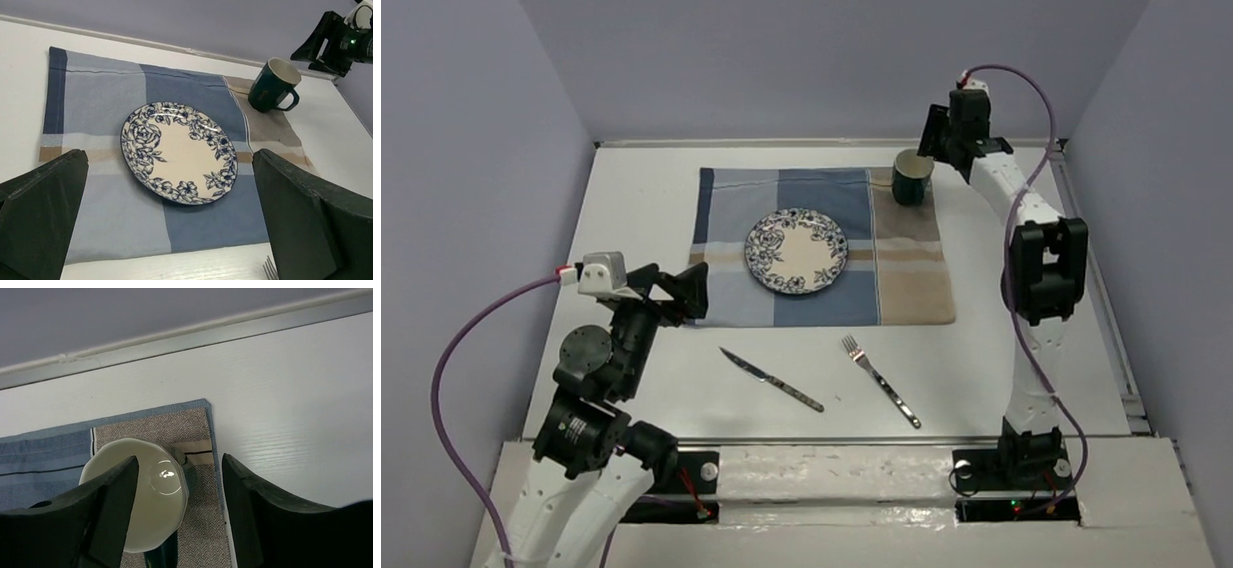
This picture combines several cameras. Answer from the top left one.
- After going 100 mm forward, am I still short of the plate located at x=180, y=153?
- yes
